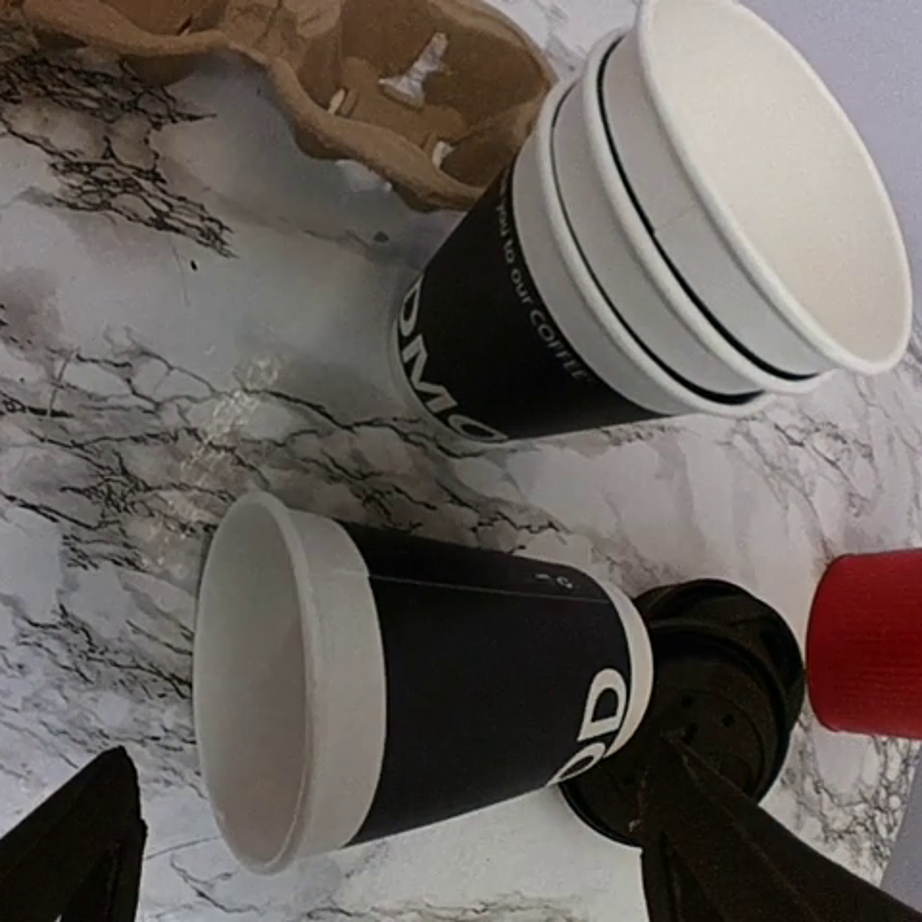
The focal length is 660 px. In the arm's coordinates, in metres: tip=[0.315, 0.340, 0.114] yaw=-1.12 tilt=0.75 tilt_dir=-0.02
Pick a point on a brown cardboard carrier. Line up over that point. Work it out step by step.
Brown cardboard carrier: at (425, 91)
Going straight down, the gripper lands at: (357, 766)
Offset right in the picture ≈ 0.057 m
Offset up in the picture ≈ 0.226 m
Picture right, in the arm's axes = (cos(yaw), sin(yaw)) = (cos(-1.12), sin(-1.12)) = (0.436, -0.900)
Picture up, in the arm's axes = (-sin(yaw), cos(yaw)) = (0.900, 0.436)
Move = offset right · picture right + offset up · picture up = 0.057 · (0.436, -0.900) + 0.226 · (0.900, 0.436) = (0.228, 0.047) m
Goal = tip + move = (0.315, 0.340) + (0.228, 0.047) = (0.543, 0.387) m
Distance to move = √(0.228² + 0.047²) = 0.233 m
Lined up to begin with (within 0.02 m)? 0.233 ≥ 0.02, so no
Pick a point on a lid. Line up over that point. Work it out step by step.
Lid: at (728, 661)
Going straight down, the gripper lands at: (357, 766)
Offset right in the picture ≈ 0.158 m
Offset up in the picture ≈ 0.000 m
Picture right, in the arm's axes = (cos(yaw), sin(yaw)) = (cos(-1.12), sin(-1.12)) = (0.436, -0.900)
Picture up, in the arm's axes = (-sin(yaw), cos(yaw)) = (0.900, 0.436)
Move = offset right · picture right + offset up · picture up = 0.158 · (0.436, -0.900) + 0.000 · (0.900, 0.436) = (0.069, -0.142) m
Goal = tip + move = (0.315, 0.340) + (0.069, -0.142) = (0.384, 0.198) m
Distance to move = √(0.069² + (-0.142)²) = 0.158 m
Lined up to begin with (within 0.02 m)? 0.158 ≥ 0.02, so no
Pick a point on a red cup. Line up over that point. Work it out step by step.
Red cup: at (911, 644)
Going straight down, the gripper lands at: (357, 766)
Offset right in the picture ≈ 0.292 m
Offset up in the picture ≈ -0.011 m (measured parallel to the ground, though from here the point appears above the landing spot)
Picture right, in the arm's axes = (cos(yaw), sin(yaw)) = (cos(-1.12), sin(-1.12)) = (0.436, -0.900)
Picture up, in the arm's axes = (-sin(yaw), cos(yaw)) = (0.900, 0.436)
Move = offset right · picture right + offset up · picture up = 0.292 · (0.436, -0.900) + (-0.011) · (0.900, 0.436) = (0.117, -0.268) m
Goal = tip + move = (0.315, 0.340) + (0.117, -0.268) = (0.432, 0.072) m
Distance to move = √(0.117² + (-0.268)²) = 0.292 m
Lined up to begin with (within 0.02 m)? 0.292 ≥ 0.02, so no
